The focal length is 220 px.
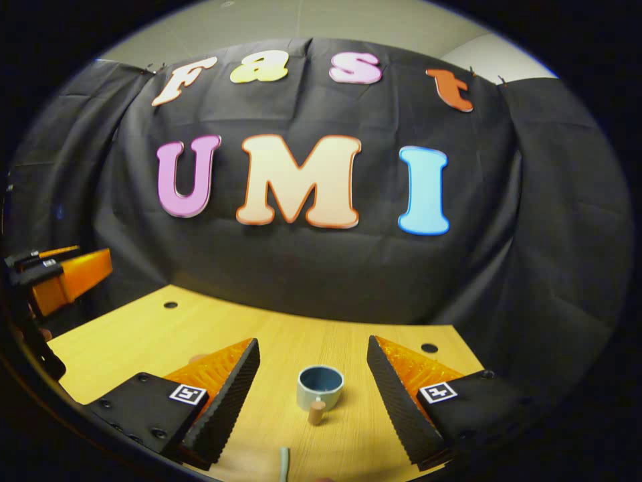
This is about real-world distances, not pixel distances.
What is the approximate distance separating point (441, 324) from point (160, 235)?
1.05m

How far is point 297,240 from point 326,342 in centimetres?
34.4

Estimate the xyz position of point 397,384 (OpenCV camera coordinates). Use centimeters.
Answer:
(3.7, 7.7, 7.5)

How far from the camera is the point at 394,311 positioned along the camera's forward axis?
651 millimetres

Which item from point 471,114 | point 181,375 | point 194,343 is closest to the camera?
point 181,375

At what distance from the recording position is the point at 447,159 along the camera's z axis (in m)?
0.57

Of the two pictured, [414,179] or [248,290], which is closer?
[414,179]

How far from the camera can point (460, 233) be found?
22.74 inches

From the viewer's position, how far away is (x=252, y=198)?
0.60 meters

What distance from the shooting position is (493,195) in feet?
1.83

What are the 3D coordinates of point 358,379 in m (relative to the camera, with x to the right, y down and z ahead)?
(0.086, 0.354, 0.388)

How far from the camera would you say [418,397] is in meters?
0.06

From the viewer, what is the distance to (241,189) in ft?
1.94

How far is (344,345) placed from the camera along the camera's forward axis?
53.2cm

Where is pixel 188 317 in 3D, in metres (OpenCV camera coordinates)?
(-0.425, 0.277, 0.556)

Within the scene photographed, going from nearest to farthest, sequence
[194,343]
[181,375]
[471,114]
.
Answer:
[181,375]
[194,343]
[471,114]

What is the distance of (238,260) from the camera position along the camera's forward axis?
64.2 centimetres

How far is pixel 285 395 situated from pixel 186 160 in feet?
2.50

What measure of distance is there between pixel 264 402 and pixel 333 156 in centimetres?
71.5

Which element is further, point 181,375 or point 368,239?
point 368,239

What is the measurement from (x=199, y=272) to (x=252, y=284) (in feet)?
0.66

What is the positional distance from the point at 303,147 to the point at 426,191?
394 millimetres
